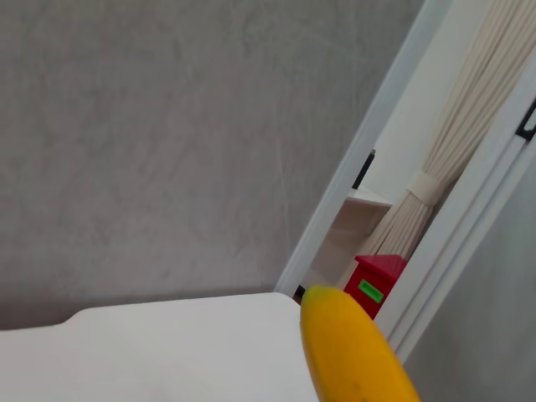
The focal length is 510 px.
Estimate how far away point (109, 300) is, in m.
0.61
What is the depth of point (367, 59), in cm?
69.7
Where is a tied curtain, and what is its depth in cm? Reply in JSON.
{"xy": [435, 193], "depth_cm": 201.3}
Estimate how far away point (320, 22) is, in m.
0.60
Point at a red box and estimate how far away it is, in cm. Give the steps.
Pixel: (377, 280)
Edge pixels: (355, 269), (390, 289)
Span in the image = sqrt((390 - 355)^2 + (289 - 269)^2) = 40 px
Actual span: about 14.3 cm
Depth = focal length * actual span / span in the image = 510 * 14.3 / 40 = 182.3 cm
